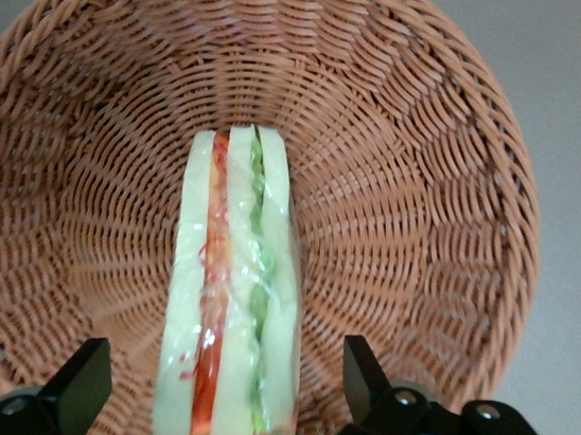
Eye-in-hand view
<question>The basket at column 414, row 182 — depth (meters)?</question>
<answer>0.228 meters</answer>
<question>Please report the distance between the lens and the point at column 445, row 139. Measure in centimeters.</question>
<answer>20.5 centimeters</answer>
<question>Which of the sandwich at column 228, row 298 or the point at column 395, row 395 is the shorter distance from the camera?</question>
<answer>the point at column 395, row 395</answer>
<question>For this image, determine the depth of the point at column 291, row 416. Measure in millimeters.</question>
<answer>146 millimeters</answer>
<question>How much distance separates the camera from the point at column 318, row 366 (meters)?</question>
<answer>0.244 meters</answer>
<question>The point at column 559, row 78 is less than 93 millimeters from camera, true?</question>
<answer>no</answer>
